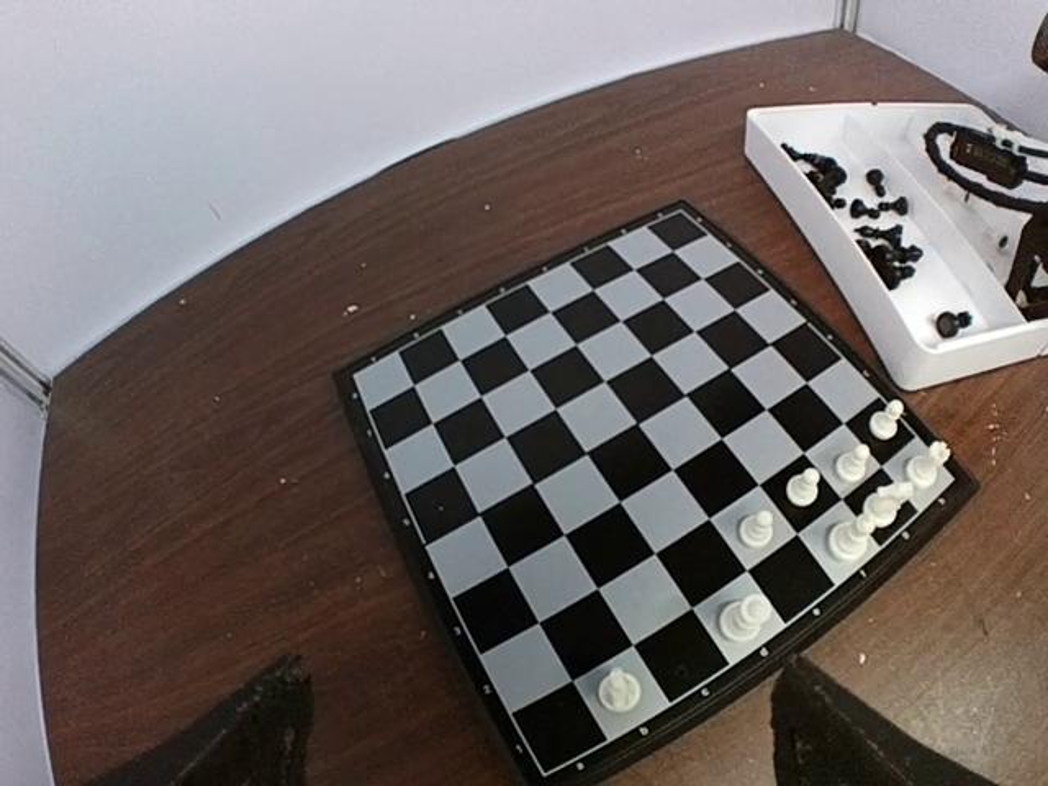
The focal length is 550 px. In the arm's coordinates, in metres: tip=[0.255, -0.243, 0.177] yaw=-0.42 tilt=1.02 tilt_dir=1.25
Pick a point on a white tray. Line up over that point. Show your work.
White tray: at (962, 271)
Where the gripper would land: (596, 718)
Offset right in the image: about 0.284 m
Offset up in the image: about 0.253 m
Image right, in the arm's axes = (cos(yaw), sin(yaw)) = (cos(-0.42), sin(-0.42)) = (0.913, -0.408)
Image up, in the arm's axes = (-sin(yaw), cos(yaw)) = (0.408, 0.913)
Move = offset right * image right + offset up * image up = 0.284 * (0.913, -0.408) + 0.253 * (0.408, 0.913) = (0.363, 0.115) m
New position = tip + move = (0.255, -0.243) + (0.363, 0.115) = (0.618, -0.128) m
Length of the move = sqrt(0.363^2 + 0.115^2) = 0.381 m
Already lined up (within 0.02 m)? 0.381 >= 0.02, so no
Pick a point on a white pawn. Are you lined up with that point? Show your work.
White pawn: at (744, 618)
Where the gripper would land: (596, 718)
Offset right in the image: about 0.068 m
Offset up in the image: about 0.040 m
Image right, in the arm's axes = (cos(yaw), sin(yaw)) = (cos(-0.42), sin(-0.42)) = (0.913, -0.408)
Image up, in the arm's axes = (-sin(yaw), cos(yaw)) = (0.408, 0.913)
Move = offset right * image right + offset up * image up = 0.068 * (0.913, -0.408) + 0.040 * (0.408, 0.913) = (0.078, 0.009) m
New position = tip + move = (0.255, -0.243) + (0.078, 0.009) = (0.333, -0.234) m
Length of the move = sqrt(0.078^2 + 0.009^2) = 0.079 m
Lined up (within 0.02 m)? 0.079 >= 0.02, so no
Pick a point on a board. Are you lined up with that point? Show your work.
Board: at (573, 441)
Where the gripper would land: (596, 718)
Offset right in the image: about -0.007 m
Offset up in the image: about 0.139 m
Image right, in the arm's axes = (cos(yaw), sin(yaw)) = (cos(-0.42), sin(-0.42)) = (0.913, -0.408)
Image up, in the arm's axes = (-sin(yaw), cos(yaw)) = (0.408, 0.913)
Move = offset right * image right + offset up * image up = -0.007 * (0.913, -0.408) + 0.139 * (0.408, 0.913) = (0.050, 0.130) m
New position = tip + move = (0.255, -0.243) + (0.050, 0.130) = (0.305, -0.113) m
Length of the move = sqrt(0.050^2 + 0.130^2) = 0.139 m
Lined up (within 0.02 m)? 0.139 >= 0.02, so no
